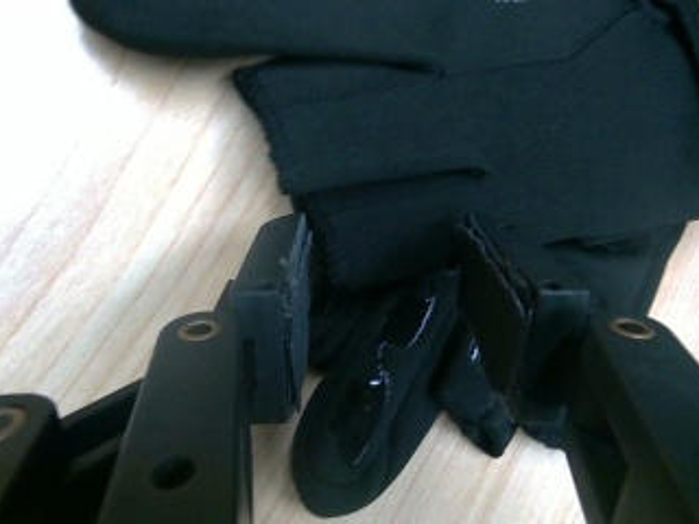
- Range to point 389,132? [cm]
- 9.9 cm
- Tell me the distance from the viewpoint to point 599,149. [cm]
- 11.4 cm
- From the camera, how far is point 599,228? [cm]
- 11.3 cm
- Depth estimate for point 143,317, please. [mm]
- 103 mm
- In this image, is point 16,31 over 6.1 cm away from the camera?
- yep
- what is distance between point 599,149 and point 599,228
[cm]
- 1.9 cm
